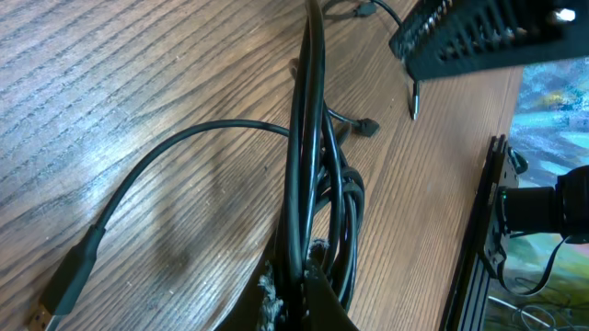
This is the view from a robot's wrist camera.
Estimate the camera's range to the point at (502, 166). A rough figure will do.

Looks like 47 cm.

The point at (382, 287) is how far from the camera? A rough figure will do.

It's about 29 cm away.

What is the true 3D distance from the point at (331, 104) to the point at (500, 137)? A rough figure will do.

Approximately 42 cm.

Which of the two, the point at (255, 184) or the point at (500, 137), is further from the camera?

The point at (500, 137) is further.

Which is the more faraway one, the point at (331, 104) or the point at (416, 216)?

The point at (416, 216), I'd say.

